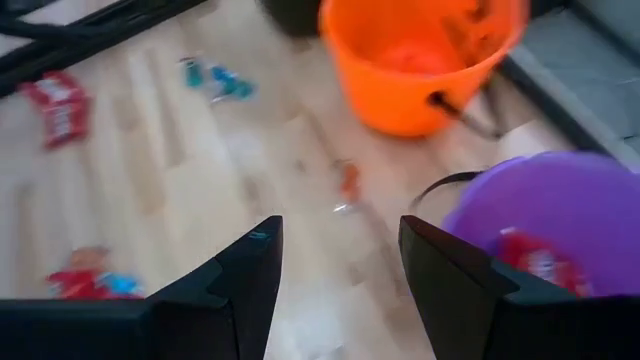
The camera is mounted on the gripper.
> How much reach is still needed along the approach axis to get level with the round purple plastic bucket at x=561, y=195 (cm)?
Approx. 13.7 cm.
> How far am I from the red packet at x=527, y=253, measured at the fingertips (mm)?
Approx. 267 mm.
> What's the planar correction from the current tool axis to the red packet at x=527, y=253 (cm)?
18.2 cm right and 11.4 cm down.
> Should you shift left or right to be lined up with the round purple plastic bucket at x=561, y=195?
Right.
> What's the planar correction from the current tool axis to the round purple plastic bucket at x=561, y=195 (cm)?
18.1 cm right and 4.7 cm down.
